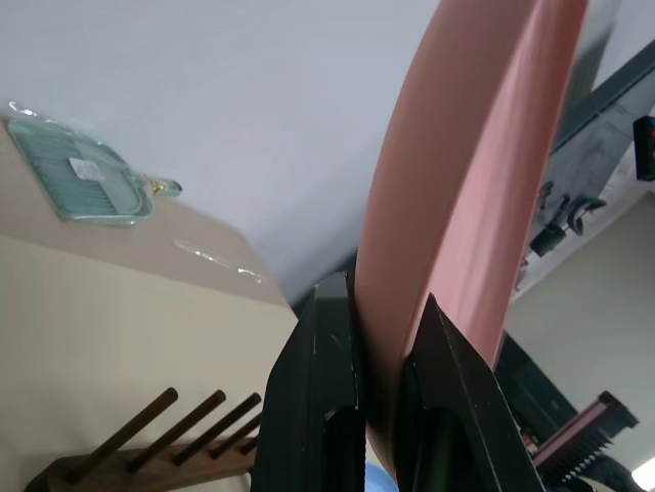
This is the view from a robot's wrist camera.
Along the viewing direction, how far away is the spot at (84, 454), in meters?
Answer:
0.221 m
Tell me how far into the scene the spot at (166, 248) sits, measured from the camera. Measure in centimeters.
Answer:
52.4 cm
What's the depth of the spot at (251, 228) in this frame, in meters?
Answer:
0.833 m
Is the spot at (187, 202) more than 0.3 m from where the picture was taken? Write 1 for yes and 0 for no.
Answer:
1
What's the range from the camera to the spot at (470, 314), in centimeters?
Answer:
20.7 cm
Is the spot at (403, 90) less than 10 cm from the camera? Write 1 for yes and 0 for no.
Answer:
1
